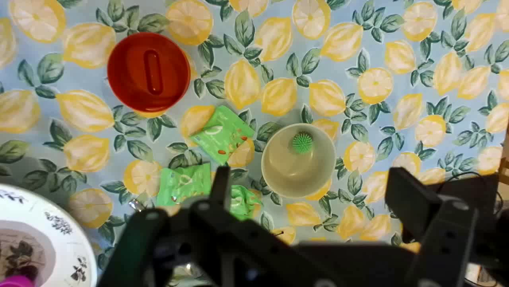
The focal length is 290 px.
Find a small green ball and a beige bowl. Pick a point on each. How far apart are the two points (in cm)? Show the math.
Small green ball: pixel (302, 142), depth ≈ 56.7 cm
Beige bowl: pixel (280, 169), depth ≈ 59.6 cm
Offset in the image plane ≈ 6.7 cm
Depth offset = 59.6 − 56.7 = 2.9 cm
Total distance = √(offset in the image plane² + depth offset²) = √(6.7² + 2.9²) = 7.3 cm
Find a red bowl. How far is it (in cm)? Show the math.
Pixel: (131, 75)
Opposite edges: (118, 42), (177, 101)
Size in the image = √((177 − 118)² + (101 − 42)²) = 83 px
Physical size ≈ 12.8 cm
Distance from the camera = focal length × physical size ÷ size in the image = 290 × 12.8 ÷ 83 = 44.7 cm
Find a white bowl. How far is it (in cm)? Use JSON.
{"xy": [70, 246], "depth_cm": 53.8}
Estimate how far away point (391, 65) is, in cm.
59.8
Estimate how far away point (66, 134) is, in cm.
50.6
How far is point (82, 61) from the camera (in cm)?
48.5
